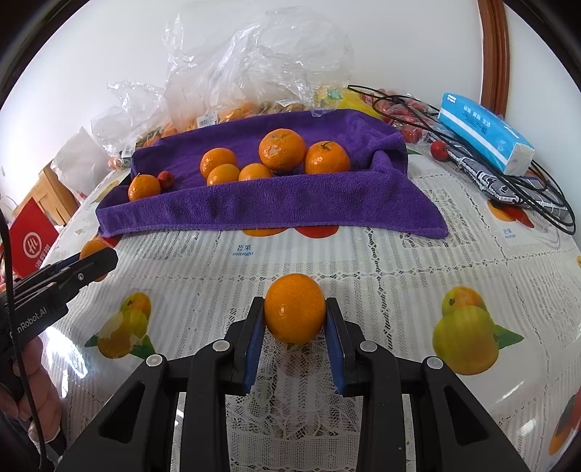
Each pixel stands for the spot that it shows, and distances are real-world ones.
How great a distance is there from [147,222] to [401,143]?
25.4 centimetres

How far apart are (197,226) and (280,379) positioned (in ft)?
0.47

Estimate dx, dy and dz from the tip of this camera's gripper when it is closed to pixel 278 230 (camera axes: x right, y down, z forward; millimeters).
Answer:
(-14, -50, 50)

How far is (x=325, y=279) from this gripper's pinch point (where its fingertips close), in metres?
0.03

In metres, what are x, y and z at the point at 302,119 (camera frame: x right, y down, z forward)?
(0.011, -0.189, 0.294)

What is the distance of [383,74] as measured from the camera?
1.158 ft

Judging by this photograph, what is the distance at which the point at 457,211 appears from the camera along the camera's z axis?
16.9cm

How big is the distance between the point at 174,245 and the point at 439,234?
0.23 metres

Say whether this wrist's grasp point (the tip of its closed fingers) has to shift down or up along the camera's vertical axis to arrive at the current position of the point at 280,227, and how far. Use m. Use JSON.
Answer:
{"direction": "up", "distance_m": 0.052}

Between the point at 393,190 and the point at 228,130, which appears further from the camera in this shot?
the point at 228,130

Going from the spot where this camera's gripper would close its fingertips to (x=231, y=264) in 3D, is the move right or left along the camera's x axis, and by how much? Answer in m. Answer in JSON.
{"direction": "left", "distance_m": 0.048}

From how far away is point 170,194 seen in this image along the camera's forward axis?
172 millimetres

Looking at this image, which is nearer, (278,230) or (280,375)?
(280,375)

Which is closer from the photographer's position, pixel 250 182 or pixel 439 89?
pixel 250 182

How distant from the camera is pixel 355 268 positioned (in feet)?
0.48

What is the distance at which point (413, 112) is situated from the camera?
0.856 feet

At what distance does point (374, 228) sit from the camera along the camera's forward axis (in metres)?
0.17

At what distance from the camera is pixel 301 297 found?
10.1cm

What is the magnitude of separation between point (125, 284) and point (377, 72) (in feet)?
1.85

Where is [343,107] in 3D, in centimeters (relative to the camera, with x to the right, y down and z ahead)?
(7.9, -22.8, 30.7)

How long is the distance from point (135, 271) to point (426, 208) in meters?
0.26

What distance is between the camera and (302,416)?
0.281 ft

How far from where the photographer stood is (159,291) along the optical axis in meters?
0.15

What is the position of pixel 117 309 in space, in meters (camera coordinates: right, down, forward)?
(-0.152, 0.053, 0.141)

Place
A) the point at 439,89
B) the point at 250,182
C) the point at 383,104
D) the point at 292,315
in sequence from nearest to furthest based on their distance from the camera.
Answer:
the point at 292,315 < the point at 250,182 < the point at 383,104 < the point at 439,89

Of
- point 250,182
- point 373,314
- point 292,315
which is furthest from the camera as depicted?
point 250,182

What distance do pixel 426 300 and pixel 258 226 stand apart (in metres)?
0.14
